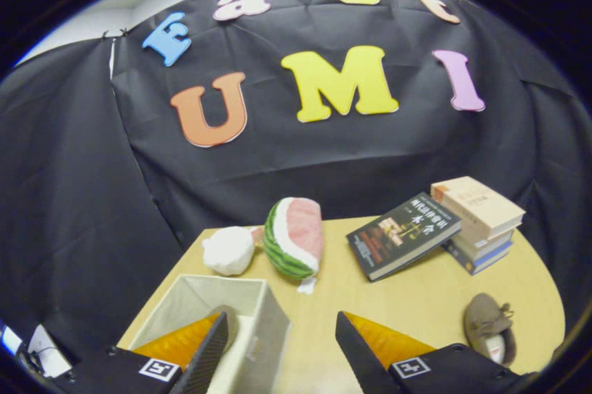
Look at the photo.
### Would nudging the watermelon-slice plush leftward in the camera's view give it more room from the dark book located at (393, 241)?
yes

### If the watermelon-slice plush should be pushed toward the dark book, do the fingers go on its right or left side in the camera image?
left

